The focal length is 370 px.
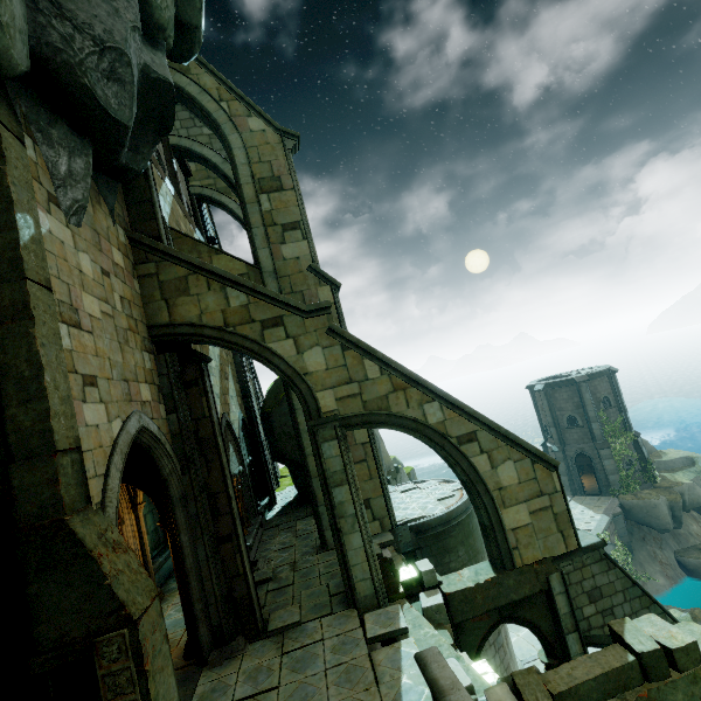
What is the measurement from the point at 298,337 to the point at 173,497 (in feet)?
15.6

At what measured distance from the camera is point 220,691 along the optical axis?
7289 millimetres

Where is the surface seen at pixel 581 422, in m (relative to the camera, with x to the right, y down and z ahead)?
(19.37, 6.05, 31.11)

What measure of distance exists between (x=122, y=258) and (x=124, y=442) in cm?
450

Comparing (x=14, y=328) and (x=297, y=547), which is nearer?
(x=14, y=328)

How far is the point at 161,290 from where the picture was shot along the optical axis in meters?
9.42

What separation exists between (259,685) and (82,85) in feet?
37.2

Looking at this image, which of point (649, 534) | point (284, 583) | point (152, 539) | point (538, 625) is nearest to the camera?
point (538, 625)

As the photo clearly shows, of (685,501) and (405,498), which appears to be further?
(685,501)

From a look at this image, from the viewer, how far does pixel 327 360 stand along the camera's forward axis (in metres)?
9.69

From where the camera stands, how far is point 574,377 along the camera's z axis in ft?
102

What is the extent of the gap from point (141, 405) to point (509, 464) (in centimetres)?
906

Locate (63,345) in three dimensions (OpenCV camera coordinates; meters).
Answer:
(-4.27, -0.07, 5.61)

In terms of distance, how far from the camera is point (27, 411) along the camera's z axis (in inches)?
196

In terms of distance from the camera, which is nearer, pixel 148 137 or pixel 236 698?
pixel 236 698

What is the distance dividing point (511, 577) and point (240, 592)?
6.79 m

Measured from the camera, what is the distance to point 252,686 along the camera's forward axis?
23.5 ft

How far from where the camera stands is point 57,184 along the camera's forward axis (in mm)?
6534

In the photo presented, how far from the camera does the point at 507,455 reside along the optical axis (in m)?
9.93

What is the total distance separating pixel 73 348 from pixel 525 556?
1103 centimetres

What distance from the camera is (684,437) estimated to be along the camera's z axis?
2766 inches

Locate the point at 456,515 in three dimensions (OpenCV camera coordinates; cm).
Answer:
(402, 628, 1402)

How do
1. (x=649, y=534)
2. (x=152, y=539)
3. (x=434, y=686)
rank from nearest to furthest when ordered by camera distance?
(x=434, y=686), (x=152, y=539), (x=649, y=534)
